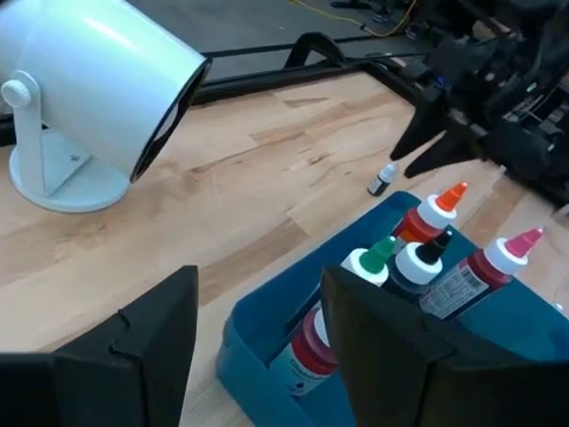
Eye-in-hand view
(1) For alignment with the tray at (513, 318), what lateral step should the arm take?
Solution: It's 24.5 centimetres right.
(2) Report the distance the tray lies ahead of the fingertips along the gripper's heading.
Solution: 19.3 centimetres more.
